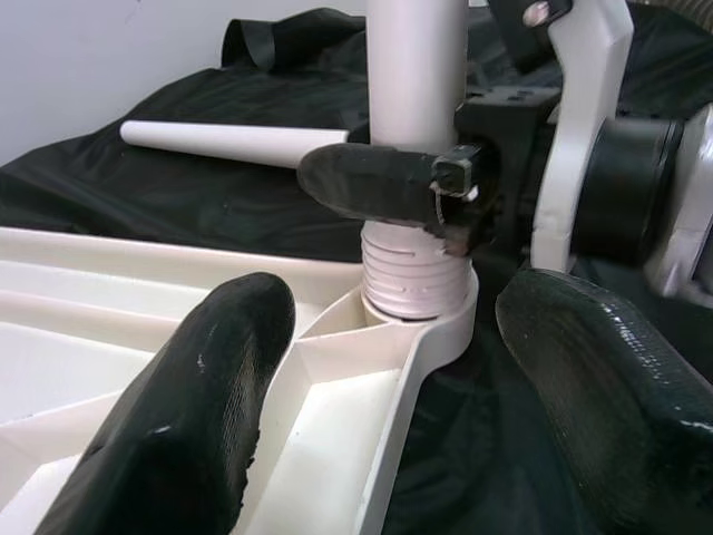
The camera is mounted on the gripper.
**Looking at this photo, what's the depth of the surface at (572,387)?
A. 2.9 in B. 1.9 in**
A. 2.9 in

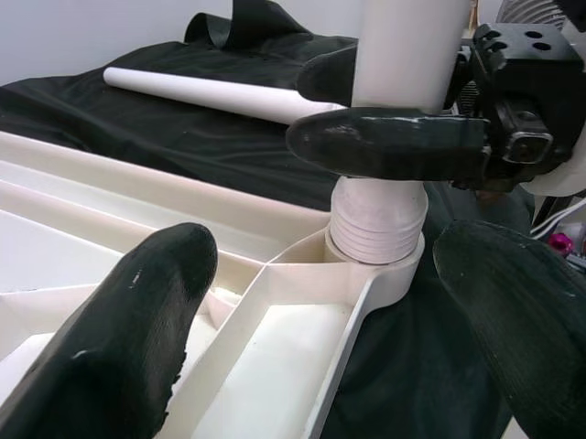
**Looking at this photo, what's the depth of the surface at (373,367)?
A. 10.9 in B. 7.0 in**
B. 7.0 in

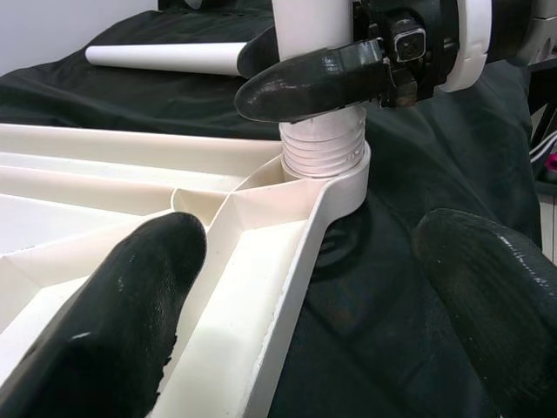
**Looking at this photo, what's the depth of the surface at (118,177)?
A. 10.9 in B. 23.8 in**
A. 10.9 in

